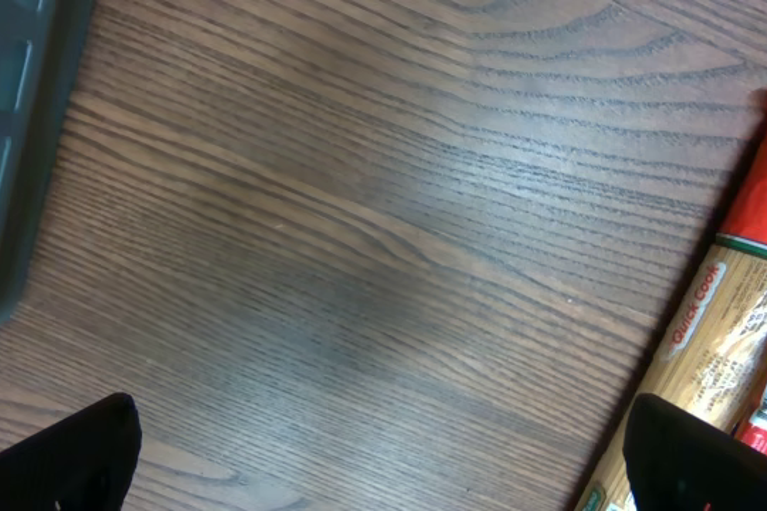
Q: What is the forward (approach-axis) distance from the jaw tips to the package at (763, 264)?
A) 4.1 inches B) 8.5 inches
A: A)
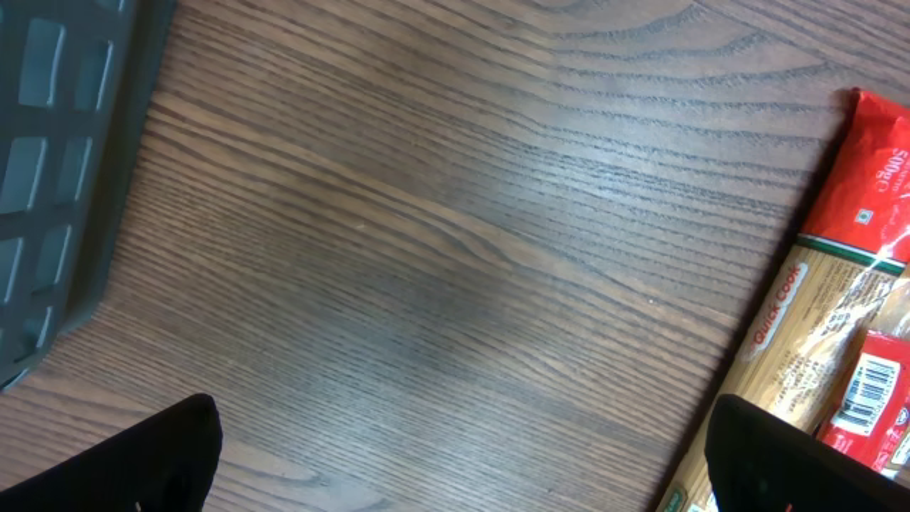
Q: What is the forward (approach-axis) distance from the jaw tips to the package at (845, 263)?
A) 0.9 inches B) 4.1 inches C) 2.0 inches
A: B)
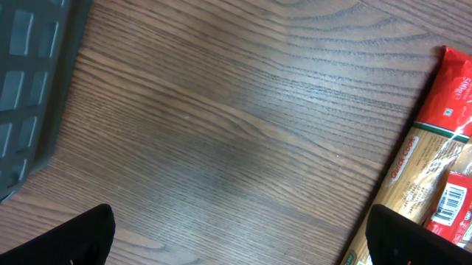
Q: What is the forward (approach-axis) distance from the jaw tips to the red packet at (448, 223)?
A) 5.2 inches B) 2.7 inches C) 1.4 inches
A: B)
